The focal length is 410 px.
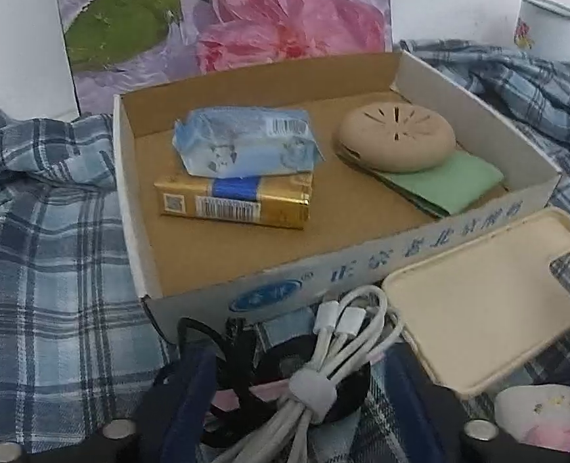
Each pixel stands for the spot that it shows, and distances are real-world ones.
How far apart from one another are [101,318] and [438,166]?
218 millimetres

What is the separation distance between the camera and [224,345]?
5.94 inches

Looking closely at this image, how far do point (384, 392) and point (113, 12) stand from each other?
32.5 cm

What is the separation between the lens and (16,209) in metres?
0.208

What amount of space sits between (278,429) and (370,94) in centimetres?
28.5

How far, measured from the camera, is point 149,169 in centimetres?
25.3

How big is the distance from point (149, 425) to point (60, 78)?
37.3cm

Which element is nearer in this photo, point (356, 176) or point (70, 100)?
point (356, 176)

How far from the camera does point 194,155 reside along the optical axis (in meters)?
0.204

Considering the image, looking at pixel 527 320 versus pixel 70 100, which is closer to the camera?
pixel 527 320

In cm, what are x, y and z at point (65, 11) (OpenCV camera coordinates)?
(-17.8, -17.9, 25.6)

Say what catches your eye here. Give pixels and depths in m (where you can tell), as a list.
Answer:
- green cloth [456,188]: 0.229 m
- open cardboard box [480,110]: 0.253 m
- mug [553,27]: 0.357 m
- gold pack [235,201]: 0.208 m
- blue tissue pack [248,141]: 0.207 m
- coiled white cable [300,394]

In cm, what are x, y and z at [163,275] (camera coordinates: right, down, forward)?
(-6.1, 2.2, 19.6)

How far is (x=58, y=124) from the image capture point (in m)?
0.252

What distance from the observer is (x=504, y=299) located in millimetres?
183

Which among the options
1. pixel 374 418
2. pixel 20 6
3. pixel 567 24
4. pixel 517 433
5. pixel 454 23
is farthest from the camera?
pixel 454 23

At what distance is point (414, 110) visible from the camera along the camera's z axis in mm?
270

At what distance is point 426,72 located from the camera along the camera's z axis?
293mm
